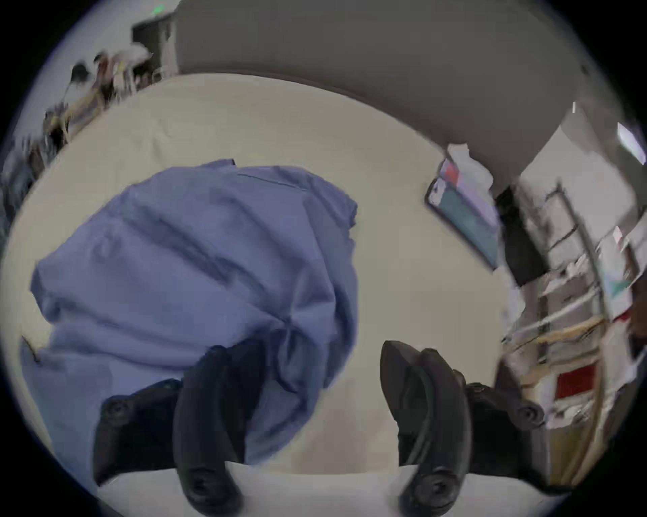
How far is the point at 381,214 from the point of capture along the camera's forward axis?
0.193 meters

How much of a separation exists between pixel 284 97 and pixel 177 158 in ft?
0.881

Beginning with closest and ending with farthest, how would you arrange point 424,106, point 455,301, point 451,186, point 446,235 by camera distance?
point 455,301, point 446,235, point 451,186, point 424,106

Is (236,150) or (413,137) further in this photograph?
(413,137)

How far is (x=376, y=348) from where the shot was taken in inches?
5.41

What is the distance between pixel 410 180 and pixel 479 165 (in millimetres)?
271

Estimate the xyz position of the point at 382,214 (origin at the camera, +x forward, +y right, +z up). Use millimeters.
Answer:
(194, 62, 47)

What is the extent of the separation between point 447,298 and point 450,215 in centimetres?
11.6

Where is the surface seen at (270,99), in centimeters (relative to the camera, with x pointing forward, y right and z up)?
(28.7, -10.8, 32.1)

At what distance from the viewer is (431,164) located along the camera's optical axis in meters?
0.287

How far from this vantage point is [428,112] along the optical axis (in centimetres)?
31.5

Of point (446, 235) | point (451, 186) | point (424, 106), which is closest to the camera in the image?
point (446, 235)

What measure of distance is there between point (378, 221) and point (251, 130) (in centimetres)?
21.7

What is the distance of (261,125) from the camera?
9.11 inches

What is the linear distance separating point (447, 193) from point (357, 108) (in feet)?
0.933

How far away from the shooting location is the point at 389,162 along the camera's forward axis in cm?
24.8

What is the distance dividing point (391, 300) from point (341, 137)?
0.801ft

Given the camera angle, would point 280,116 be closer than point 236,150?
No

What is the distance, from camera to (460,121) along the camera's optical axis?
0.925 ft

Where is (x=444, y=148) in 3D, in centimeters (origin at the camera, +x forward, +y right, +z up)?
(35.3, 29.3, 27.0)

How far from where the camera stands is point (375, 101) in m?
0.362

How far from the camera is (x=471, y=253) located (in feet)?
0.696

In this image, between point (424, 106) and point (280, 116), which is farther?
point (424, 106)
